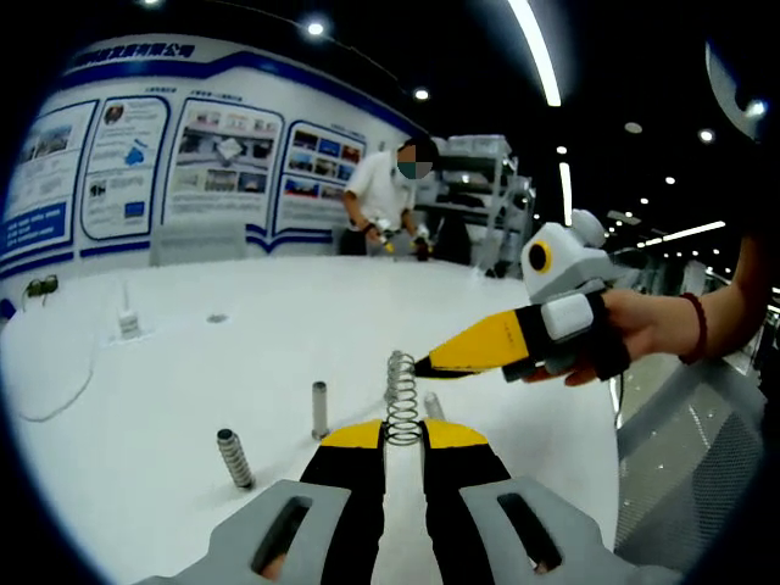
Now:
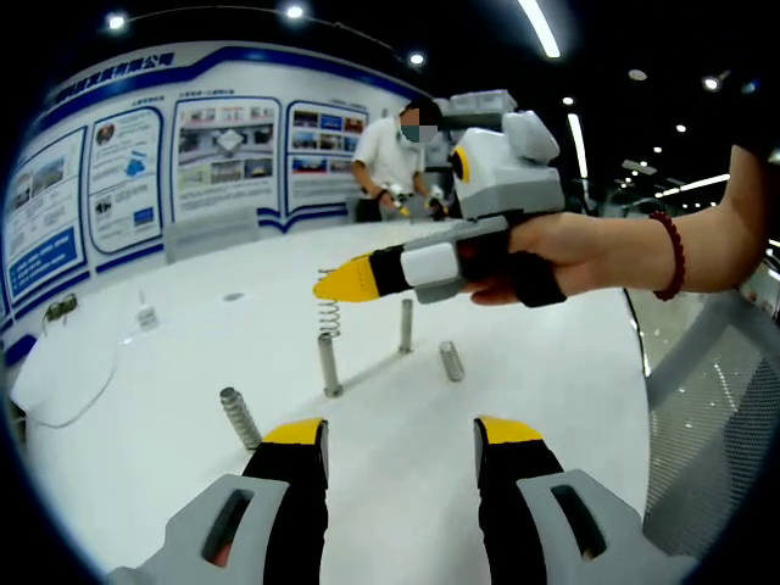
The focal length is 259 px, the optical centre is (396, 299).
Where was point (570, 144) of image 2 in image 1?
[559, 193]
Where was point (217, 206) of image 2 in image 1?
[206, 214]
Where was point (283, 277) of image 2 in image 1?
[268, 304]
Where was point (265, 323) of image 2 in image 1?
[249, 353]
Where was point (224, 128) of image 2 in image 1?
[226, 135]
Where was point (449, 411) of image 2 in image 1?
hidden
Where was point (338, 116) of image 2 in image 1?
[336, 142]
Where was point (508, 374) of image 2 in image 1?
[488, 427]
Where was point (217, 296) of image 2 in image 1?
[203, 313]
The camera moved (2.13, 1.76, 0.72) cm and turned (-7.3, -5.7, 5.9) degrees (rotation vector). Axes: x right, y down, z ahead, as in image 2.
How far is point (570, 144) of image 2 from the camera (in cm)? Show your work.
Match in image 1: (559, 193)
Lens distortion: too large to triangulate
Depth by eye ≈ 345.0 cm
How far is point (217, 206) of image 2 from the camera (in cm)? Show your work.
Match in image 1: (206, 214)
Lens distortion: too large to triangulate
Depth by eye ≈ 158.9 cm
